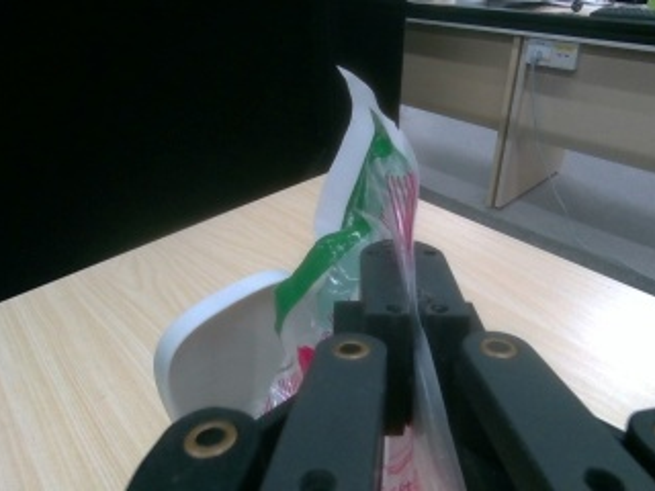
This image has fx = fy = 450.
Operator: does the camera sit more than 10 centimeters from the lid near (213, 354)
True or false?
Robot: True.
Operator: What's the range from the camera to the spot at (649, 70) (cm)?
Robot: About 133 centimeters.
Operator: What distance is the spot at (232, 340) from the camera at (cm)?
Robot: About 18 centimeters.
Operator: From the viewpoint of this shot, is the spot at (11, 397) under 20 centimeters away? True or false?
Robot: False.
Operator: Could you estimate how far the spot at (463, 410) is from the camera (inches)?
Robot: About 3 inches.
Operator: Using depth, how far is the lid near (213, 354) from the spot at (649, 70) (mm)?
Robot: About 1671 millimeters.
